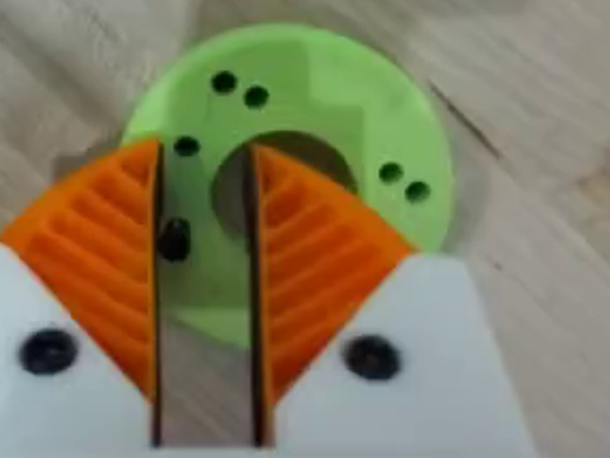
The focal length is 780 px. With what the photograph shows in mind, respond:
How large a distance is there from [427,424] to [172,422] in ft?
0.47

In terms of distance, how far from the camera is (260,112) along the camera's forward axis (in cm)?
20.6

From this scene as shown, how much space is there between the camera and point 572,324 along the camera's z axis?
0.25 metres

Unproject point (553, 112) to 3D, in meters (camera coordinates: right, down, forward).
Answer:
(0.069, -0.033, 0.229)

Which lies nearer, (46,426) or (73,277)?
(46,426)

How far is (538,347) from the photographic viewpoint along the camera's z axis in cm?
24.9

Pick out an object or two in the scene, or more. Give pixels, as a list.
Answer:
- lime-green ring (352, 133)

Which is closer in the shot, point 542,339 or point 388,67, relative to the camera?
point 388,67

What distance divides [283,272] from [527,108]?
115 millimetres

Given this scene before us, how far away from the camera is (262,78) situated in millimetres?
203

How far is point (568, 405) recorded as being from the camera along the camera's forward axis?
0.26 metres

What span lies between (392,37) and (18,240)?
0.12 meters

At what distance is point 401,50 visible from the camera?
21.8cm

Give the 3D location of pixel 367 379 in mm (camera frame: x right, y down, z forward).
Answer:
(9, 22, 122)

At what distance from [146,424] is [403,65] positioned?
0.464ft

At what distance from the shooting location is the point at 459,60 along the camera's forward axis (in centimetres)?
22.1

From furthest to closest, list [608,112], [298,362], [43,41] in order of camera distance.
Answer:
[608,112] → [43,41] → [298,362]

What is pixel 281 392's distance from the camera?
0.12 meters
